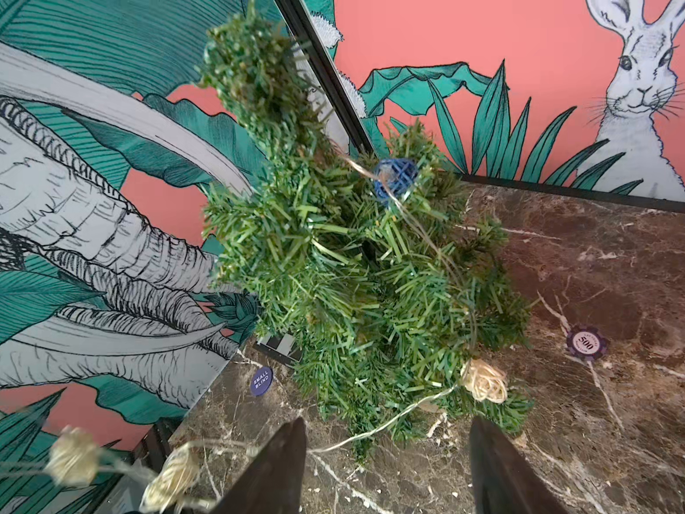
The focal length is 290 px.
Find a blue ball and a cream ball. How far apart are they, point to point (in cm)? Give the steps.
Blue ball: pixel (395, 177), depth: about 17.4 cm
Cream ball: pixel (483, 379), depth: about 18.9 cm
Difference in the image plane: about 13.0 cm
Depth difference = 18.9 - 17.4 = 1.5 cm
Distance = sqrt(difference in the image plane^2 + depth difference^2) = sqrt(13.0^2 + 1.5^2) = 13.1 cm
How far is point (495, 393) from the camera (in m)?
0.188
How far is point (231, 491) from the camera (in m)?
0.064
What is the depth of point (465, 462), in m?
0.343
